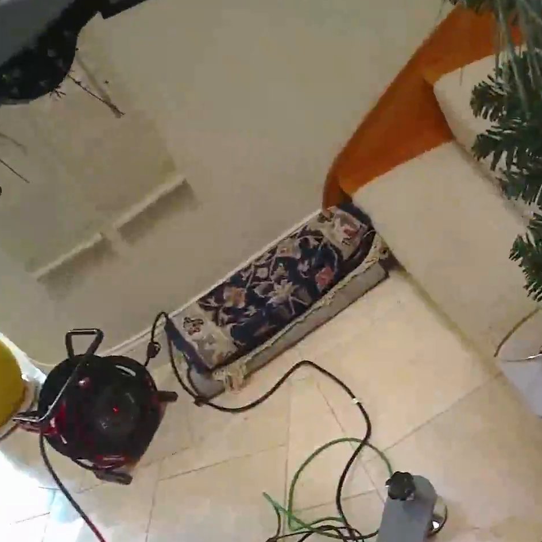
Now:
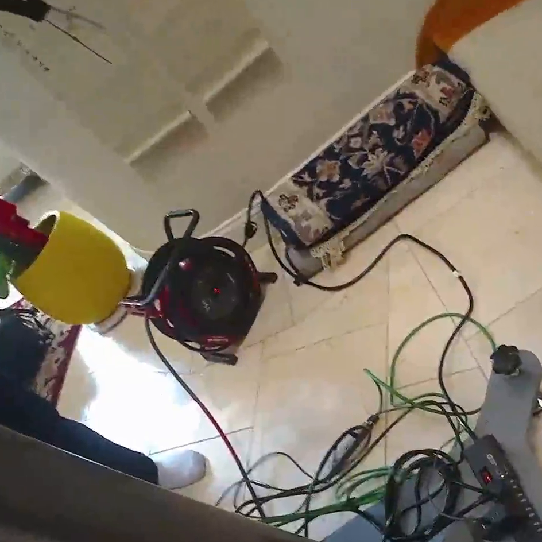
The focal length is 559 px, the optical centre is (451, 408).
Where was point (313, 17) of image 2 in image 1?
[228, 156]
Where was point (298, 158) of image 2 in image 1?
[206, 283]
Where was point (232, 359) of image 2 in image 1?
[126, 479]
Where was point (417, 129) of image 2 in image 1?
[321, 264]
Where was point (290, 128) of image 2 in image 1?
[199, 255]
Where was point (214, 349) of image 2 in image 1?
[108, 467]
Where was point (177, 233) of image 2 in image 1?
[79, 350]
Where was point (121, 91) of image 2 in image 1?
[35, 210]
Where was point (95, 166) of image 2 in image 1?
[1, 279]
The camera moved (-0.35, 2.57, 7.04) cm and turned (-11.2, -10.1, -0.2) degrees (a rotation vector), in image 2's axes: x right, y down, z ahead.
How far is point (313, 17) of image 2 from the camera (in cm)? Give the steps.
In image 1: (228, 156)
Lens distortion: too large to triangulate
Depth: about 133.7 cm
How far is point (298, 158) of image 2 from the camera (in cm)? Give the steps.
In image 1: (206, 283)
Lens distortion: too large to triangulate
Depth: about 161.9 cm
